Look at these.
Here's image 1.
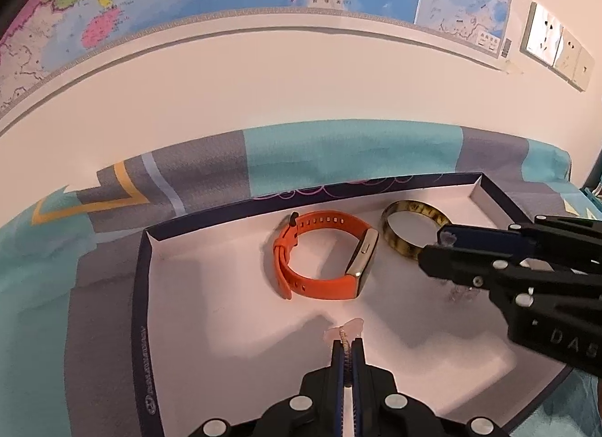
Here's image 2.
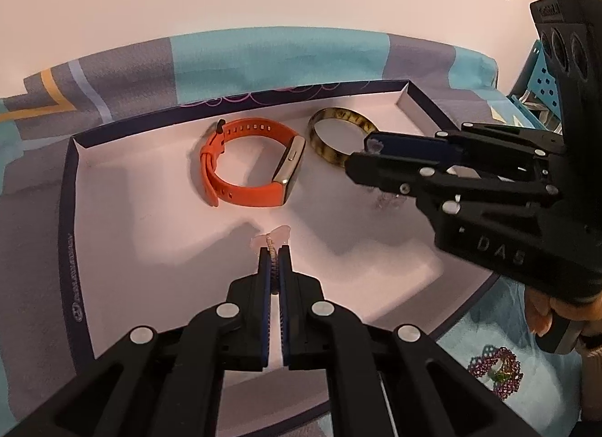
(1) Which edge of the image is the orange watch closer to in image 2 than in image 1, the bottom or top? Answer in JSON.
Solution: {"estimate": "top"}
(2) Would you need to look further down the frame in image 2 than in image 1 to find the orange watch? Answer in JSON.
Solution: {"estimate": "no"}
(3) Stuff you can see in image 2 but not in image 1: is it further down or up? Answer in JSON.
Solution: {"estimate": "down"}
